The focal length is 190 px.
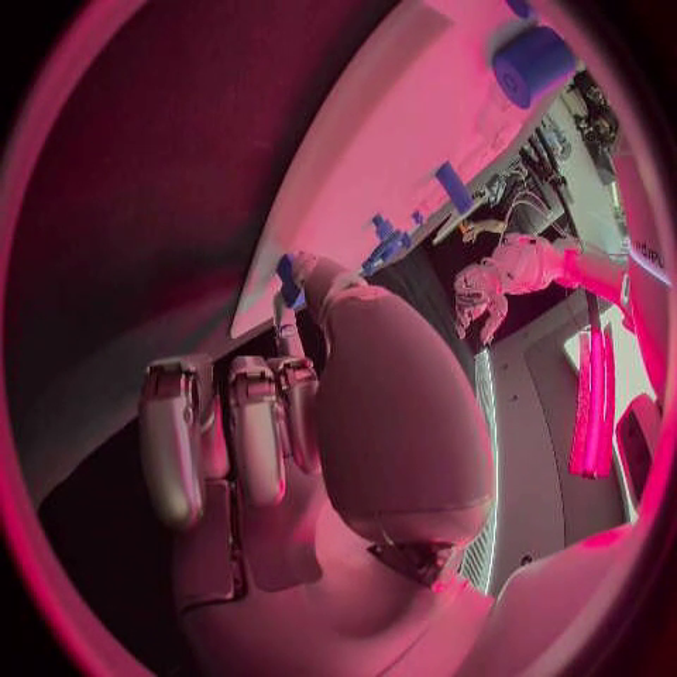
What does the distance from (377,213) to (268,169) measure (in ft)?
0.300

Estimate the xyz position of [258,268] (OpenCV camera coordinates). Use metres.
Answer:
(-0.048, -0.036, 0.114)

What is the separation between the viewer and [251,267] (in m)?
0.112

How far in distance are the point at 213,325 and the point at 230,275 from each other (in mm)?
52

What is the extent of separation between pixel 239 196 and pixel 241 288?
0.230 feet

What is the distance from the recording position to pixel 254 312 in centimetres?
16.6

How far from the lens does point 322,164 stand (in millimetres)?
70

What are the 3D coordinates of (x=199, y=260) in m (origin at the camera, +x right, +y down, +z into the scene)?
(-0.070, -0.033, 0.082)

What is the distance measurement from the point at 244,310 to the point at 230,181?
0.331 feet

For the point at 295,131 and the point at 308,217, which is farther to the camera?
the point at 308,217

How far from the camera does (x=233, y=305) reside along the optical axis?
141 millimetres

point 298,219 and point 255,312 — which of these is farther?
point 255,312

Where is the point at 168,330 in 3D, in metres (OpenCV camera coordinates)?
(-0.112, -0.004, 0.101)

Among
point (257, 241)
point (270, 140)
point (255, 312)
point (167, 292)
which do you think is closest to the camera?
point (270, 140)

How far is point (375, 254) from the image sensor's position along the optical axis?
0.280 meters

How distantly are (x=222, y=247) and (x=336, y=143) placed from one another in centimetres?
7.0

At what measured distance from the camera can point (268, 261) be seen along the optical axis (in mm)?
115

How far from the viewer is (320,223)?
4.09 inches

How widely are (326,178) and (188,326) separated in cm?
12.2

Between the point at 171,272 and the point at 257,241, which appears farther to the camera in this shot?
the point at 257,241

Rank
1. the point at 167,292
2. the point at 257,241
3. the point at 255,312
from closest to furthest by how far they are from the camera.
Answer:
the point at 167,292 → the point at 257,241 → the point at 255,312

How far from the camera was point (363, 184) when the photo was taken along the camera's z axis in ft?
0.299

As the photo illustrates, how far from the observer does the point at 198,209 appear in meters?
0.060
